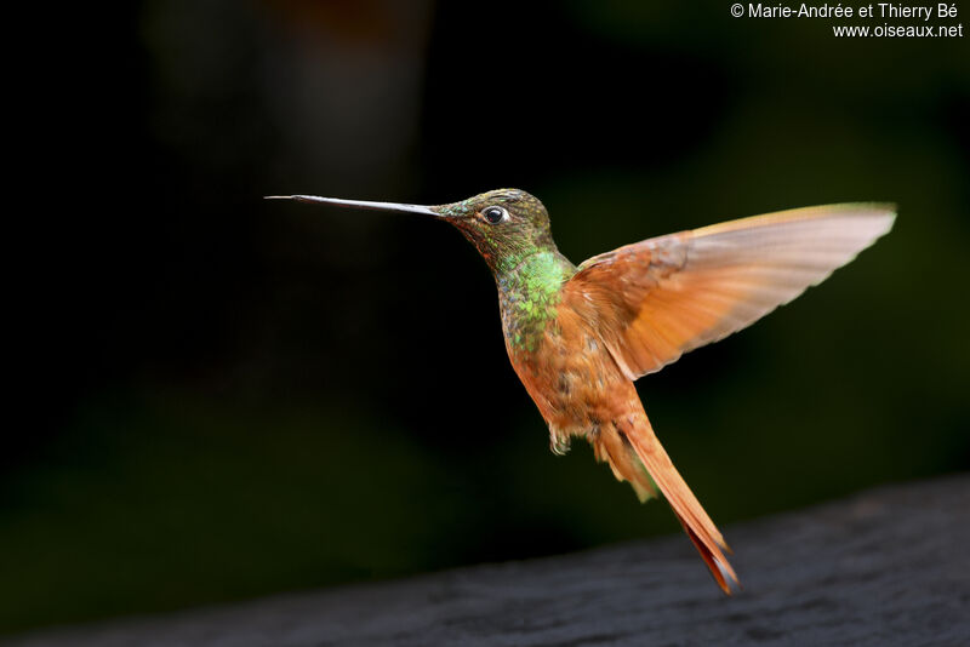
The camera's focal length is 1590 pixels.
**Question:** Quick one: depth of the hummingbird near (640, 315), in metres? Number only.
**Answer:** 0.344

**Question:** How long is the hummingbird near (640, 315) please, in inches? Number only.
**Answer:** 5.1

